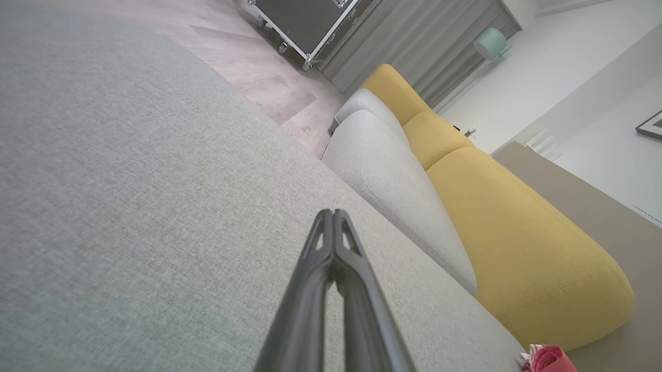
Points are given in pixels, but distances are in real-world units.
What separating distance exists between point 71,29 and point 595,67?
241.4 cm

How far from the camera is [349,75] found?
10.869 ft

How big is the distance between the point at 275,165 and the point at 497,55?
330.9 cm

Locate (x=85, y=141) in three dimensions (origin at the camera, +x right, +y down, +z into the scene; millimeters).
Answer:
(-152, -34, 150)

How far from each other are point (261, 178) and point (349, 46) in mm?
3485

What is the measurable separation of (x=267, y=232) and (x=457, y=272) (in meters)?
0.678

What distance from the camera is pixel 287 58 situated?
242.2 cm

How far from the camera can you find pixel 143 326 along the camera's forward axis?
0.116 metres

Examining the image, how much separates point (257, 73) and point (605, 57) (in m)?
2.216

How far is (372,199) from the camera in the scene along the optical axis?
2.056 feet

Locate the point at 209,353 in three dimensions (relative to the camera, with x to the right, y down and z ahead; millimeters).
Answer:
(-62, 80, 127)

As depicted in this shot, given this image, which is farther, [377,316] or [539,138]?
[539,138]

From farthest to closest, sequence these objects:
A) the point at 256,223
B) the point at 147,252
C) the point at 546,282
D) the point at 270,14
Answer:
the point at 270,14 → the point at 546,282 → the point at 256,223 → the point at 147,252

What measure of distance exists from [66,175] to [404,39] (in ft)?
12.017

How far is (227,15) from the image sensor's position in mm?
1927

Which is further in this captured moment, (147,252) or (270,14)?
(270,14)

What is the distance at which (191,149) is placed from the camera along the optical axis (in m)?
0.211

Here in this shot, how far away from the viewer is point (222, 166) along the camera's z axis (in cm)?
22.3

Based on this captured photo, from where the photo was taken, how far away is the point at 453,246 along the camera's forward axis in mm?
756

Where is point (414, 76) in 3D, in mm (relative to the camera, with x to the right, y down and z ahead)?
(1081, -1572, 3246)

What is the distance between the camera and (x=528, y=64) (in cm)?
219.9

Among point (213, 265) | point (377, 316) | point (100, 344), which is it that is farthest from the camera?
point (213, 265)

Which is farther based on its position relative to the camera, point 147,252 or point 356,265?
point 147,252
